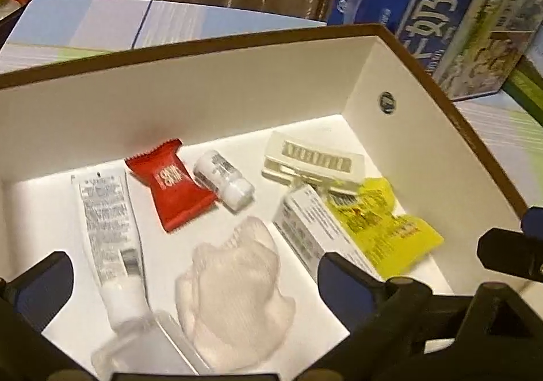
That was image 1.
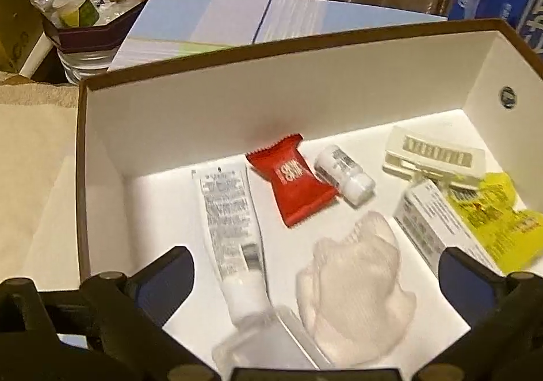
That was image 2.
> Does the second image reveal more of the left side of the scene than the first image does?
yes
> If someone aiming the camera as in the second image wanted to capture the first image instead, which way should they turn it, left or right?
right
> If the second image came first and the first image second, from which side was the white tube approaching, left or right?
right
